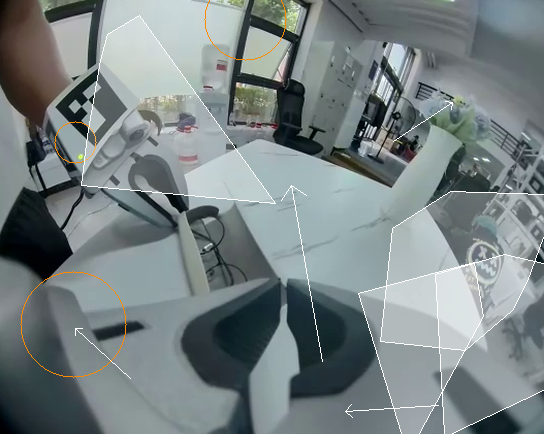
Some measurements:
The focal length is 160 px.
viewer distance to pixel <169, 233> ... 0.2 m
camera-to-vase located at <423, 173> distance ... 0.2 m
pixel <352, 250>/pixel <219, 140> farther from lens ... Pixel <219, 140>
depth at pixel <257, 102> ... 2.2 m
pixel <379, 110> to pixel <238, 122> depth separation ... 0.6 m
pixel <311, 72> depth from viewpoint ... 1.7 m
